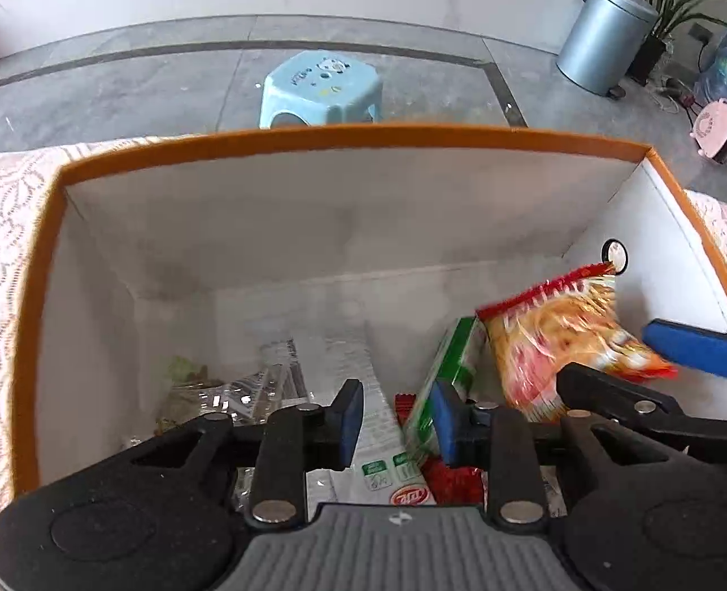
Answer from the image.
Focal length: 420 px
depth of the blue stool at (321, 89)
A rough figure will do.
Somewhere near 728 mm.

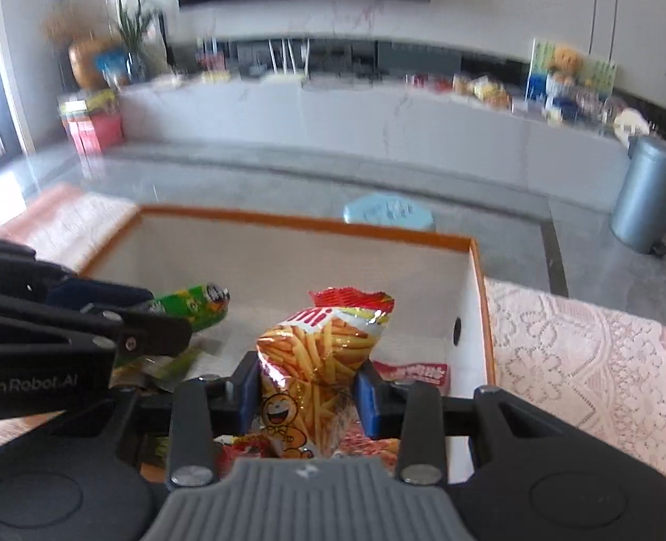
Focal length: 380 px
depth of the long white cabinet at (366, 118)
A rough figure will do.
Somewhere near 1447 mm.

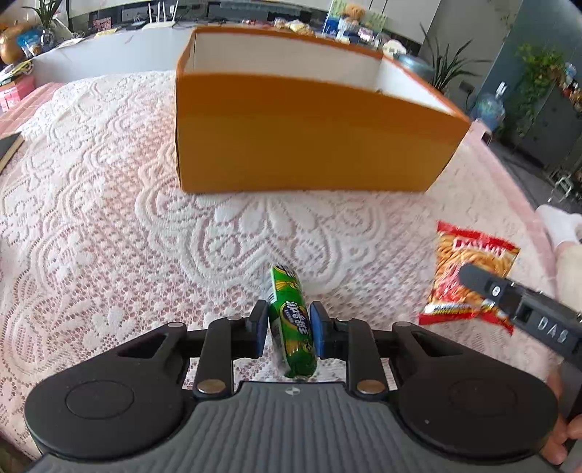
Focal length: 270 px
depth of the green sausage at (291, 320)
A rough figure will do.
Somewhere near 134 mm.

